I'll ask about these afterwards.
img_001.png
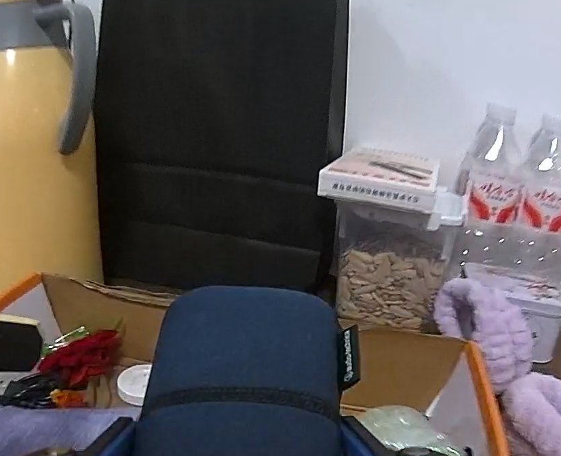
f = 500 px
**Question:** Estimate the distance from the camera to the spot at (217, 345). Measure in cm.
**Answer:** Approximately 13.4 centimeters.

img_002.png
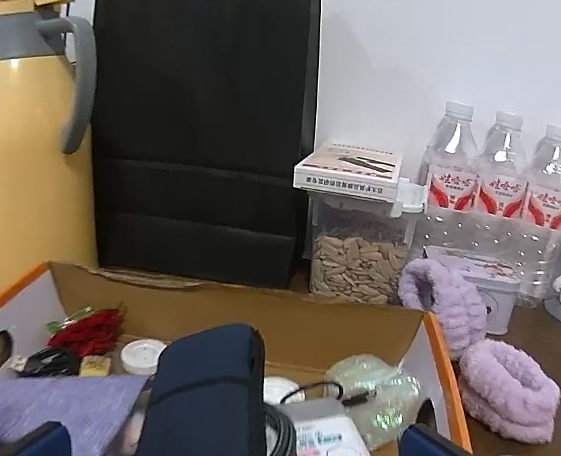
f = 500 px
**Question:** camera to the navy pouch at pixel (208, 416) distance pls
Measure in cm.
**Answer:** The camera is 24.1 centimeters from the navy pouch at pixel (208, 416).

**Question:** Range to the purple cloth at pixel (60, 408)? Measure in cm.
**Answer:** The depth is 24.7 centimeters.

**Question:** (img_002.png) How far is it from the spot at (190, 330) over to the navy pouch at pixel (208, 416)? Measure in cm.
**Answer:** 18.0 centimeters or so.

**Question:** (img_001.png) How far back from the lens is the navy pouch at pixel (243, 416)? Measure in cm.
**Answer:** It's roughly 11.3 centimeters from the lens.

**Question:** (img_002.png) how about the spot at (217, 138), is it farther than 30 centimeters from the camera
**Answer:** Yep.

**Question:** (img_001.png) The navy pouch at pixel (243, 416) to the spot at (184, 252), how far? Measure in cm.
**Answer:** That's roughly 42.1 centimeters.

